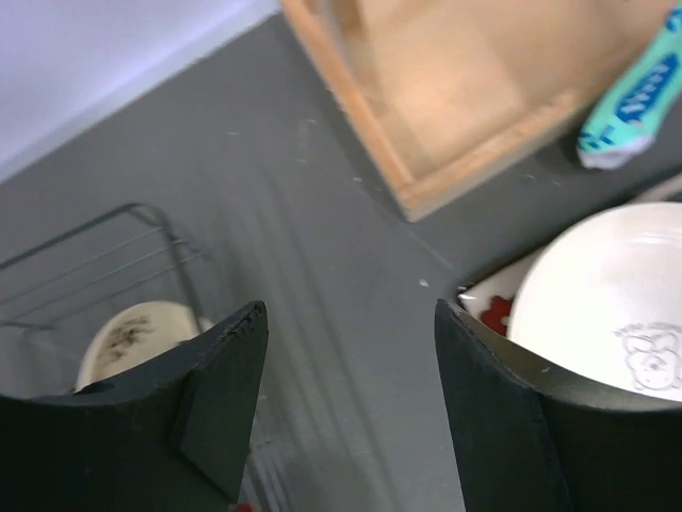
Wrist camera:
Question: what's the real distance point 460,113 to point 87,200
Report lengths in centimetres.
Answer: 37.2 centimetres

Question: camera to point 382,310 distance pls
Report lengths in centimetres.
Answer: 34.7 centimetres

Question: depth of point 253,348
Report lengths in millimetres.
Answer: 129 millimetres

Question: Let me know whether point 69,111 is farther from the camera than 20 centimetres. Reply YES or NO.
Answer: YES

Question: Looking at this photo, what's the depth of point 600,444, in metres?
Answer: 0.050 metres

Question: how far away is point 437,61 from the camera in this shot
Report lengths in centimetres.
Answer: 36.0 centimetres

